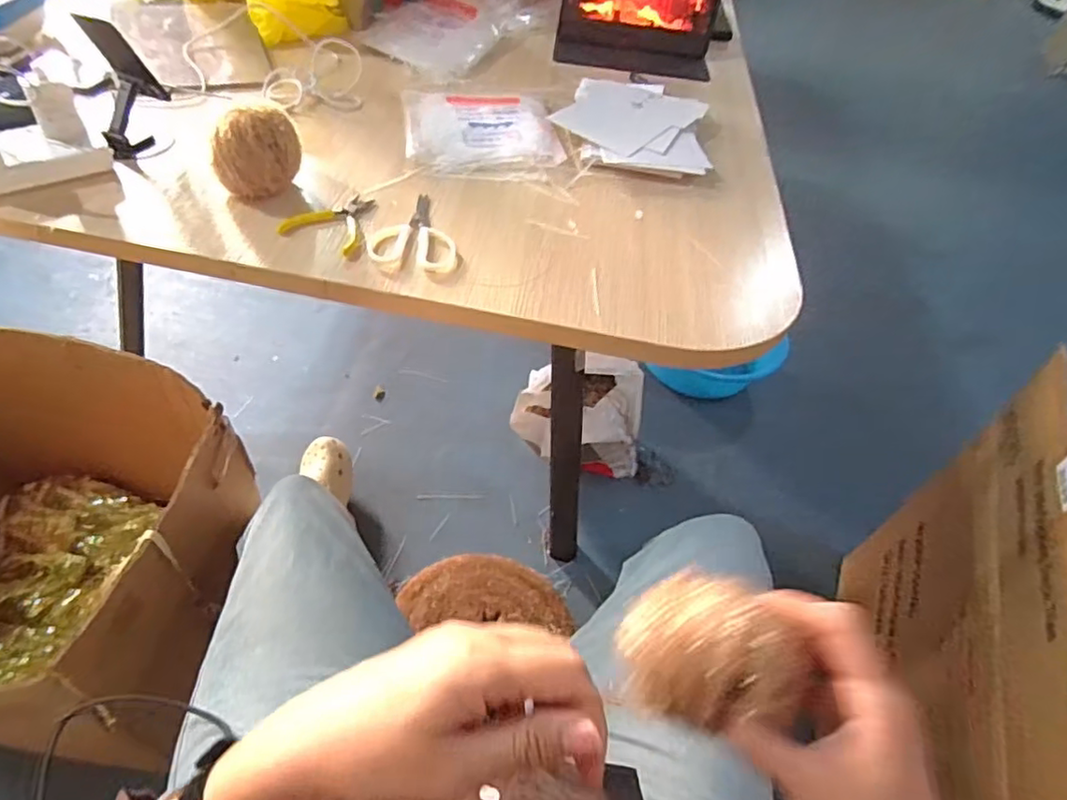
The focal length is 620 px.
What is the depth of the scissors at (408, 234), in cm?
69.6
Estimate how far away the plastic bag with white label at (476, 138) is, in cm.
83.9
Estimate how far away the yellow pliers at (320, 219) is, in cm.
69.1
